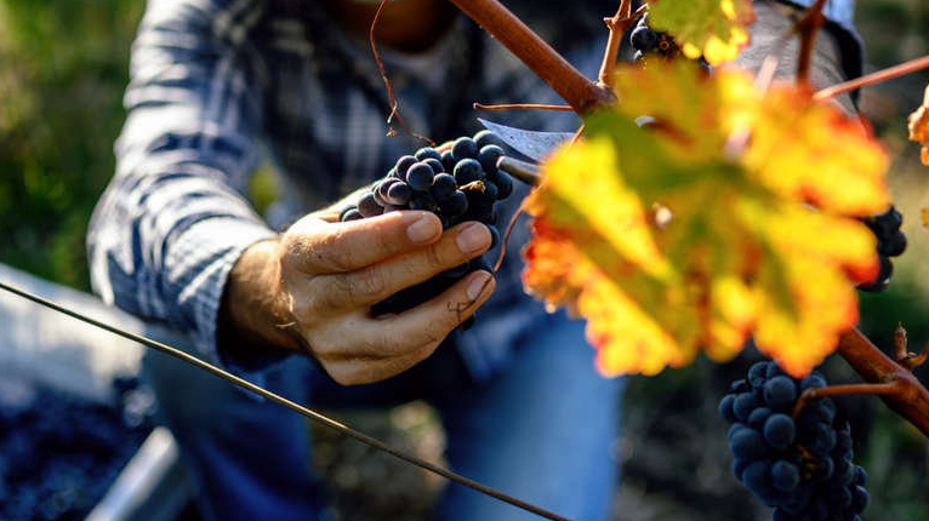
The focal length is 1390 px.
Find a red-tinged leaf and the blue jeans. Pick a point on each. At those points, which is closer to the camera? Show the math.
Red-tinged leaf: at (706, 221), depth ≈ 55.9 cm
Blue jeans: at (483, 446), depth ≈ 134.1 cm
Depths: 55.9 < 134.1
Closer to the camera: red-tinged leaf
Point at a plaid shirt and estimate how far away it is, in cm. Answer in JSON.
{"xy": [335, 102], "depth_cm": 124.8}
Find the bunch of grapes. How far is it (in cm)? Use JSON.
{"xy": [797, 462], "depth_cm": 72.9}
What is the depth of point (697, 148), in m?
0.558
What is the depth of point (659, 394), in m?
1.654
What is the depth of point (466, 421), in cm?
135.0
